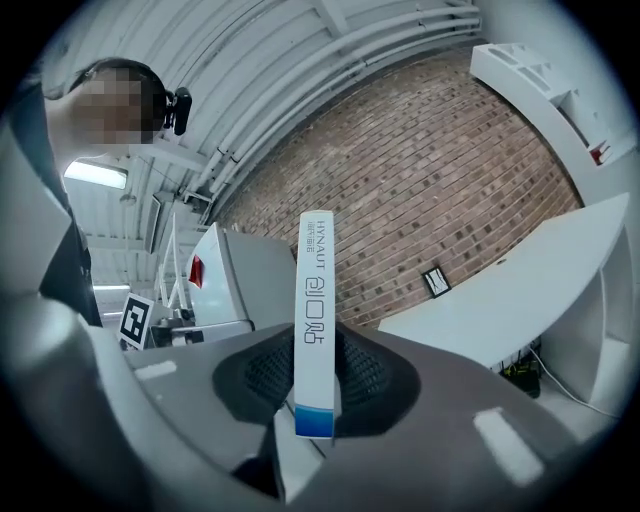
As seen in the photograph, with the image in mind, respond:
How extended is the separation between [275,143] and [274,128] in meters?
0.243

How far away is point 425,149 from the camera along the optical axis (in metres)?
0.751

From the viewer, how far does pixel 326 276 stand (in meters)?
0.095

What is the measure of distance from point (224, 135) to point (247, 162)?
1.465 ft

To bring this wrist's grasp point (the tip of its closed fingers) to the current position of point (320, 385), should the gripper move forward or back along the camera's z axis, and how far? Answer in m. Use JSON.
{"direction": "back", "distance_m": 0.031}

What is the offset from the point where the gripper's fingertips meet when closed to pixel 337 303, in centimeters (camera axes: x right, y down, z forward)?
(12.0, 31.4, 86.4)

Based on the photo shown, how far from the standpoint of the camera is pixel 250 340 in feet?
0.231

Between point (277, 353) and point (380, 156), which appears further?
point (380, 156)

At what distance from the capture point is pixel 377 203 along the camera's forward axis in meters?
0.891

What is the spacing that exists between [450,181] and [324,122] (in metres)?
1.122

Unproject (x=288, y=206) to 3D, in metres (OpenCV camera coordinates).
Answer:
(-0.266, -0.350, 1.217)

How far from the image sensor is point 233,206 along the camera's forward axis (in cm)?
162.3

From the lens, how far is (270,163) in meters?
1.379

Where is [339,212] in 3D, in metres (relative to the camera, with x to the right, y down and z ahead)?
(0.129, -0.245, 1.005)

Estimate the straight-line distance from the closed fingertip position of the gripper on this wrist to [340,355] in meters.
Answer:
0.033

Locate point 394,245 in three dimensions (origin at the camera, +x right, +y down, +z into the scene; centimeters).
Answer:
(43.2, -1.8, 83.1)

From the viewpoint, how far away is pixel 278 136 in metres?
1.334

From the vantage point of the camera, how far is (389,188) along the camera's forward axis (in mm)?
858

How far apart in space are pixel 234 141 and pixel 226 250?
4.150ft

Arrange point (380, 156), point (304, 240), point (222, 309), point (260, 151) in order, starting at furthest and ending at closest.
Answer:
point (260, 151) > point (380, 156) > point (222, 309) > point (304, 240)

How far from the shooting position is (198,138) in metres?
1.166

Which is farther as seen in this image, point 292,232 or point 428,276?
point 292,232

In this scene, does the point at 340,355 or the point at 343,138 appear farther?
the point at 343,138

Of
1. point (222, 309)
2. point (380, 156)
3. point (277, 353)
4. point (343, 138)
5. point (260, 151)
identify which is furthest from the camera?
point (260, 151)

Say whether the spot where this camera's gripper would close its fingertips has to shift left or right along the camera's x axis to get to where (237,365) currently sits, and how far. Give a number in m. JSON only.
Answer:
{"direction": "left", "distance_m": 0.028}

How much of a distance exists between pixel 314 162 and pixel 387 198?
0.662m

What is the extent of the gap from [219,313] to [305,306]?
704 millimetres
